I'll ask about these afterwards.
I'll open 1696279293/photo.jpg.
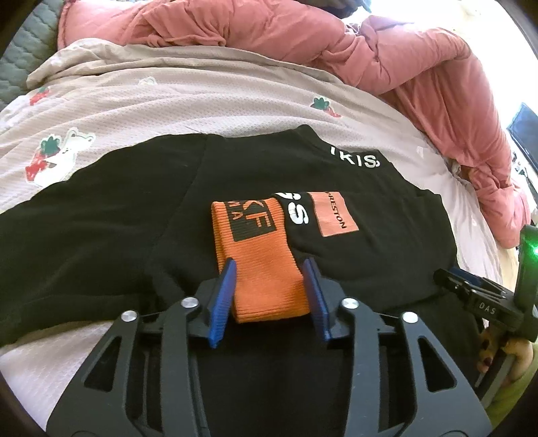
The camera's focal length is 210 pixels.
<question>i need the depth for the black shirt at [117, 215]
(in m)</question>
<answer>About 0.116 metres from the camera.</answer>
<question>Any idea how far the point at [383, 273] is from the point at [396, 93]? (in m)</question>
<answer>They're about 0.560 metres apart.</answer>
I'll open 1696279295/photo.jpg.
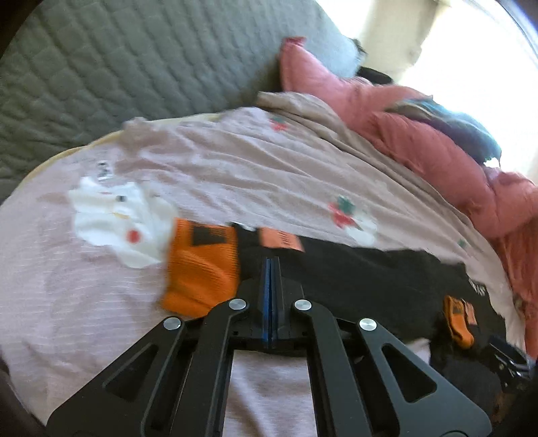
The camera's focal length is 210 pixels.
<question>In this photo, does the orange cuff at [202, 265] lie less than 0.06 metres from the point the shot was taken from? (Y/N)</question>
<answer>N</answer>
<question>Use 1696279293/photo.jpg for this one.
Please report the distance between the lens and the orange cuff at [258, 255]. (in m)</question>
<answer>It's roughly 0.132 metres from the lens.</answer>
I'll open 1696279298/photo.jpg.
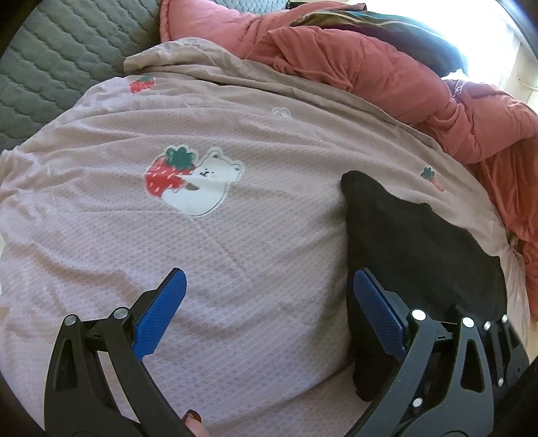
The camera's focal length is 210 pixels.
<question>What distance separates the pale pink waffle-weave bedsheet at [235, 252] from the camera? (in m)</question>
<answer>0.154 metres or so.</answer>
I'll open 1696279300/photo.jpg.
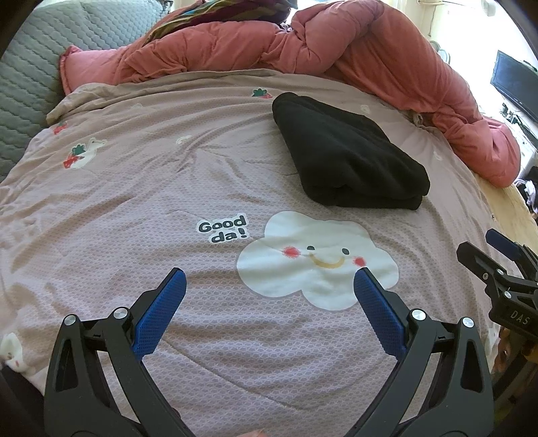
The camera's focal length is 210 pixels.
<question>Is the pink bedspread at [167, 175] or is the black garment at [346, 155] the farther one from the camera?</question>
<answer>I'd go with the pink bedspread.</answer>
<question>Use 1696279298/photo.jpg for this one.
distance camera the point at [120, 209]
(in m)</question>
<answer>Depth: 0.148 metres.</answer>
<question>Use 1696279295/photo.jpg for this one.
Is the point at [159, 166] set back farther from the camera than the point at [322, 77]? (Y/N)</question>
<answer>N</answer>
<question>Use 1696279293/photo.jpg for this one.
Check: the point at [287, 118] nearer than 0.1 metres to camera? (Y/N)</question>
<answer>N</answer>
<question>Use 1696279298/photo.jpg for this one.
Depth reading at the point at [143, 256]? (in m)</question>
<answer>I'd estimate 0.131 metres.</answer>
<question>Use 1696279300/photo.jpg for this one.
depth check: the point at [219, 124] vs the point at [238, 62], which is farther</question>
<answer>The point at [238, 62] sits farther back.</answer>
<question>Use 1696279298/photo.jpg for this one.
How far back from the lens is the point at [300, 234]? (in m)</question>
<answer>Depth: 0.178 metres.</answer>
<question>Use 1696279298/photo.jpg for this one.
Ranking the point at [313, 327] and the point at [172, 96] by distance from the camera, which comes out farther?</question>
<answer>My answer is the point at [172, 96].</answer>
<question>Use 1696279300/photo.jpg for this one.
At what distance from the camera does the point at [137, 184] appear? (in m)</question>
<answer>It's 0.227 metres away.</answer>
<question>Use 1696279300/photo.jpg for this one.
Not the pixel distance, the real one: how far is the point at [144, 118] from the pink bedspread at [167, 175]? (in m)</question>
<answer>I get 0.203 metres.</answer>
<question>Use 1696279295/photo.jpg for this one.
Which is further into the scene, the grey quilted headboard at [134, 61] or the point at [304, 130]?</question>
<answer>The point at [304, 130] is deeper.</answer>
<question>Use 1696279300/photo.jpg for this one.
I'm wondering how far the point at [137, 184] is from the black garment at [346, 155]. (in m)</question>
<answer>The distance is about 0.252 metres.</answer>
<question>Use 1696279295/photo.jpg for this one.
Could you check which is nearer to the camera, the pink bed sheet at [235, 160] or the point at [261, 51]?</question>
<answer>The pink bed sheet at [235, 160], by the look of it.</answer>
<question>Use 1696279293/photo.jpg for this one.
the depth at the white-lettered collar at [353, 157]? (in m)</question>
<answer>Around 0.252 metres.</answer>
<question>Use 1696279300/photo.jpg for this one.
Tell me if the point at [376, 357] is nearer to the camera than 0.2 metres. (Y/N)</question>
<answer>Y</answer>
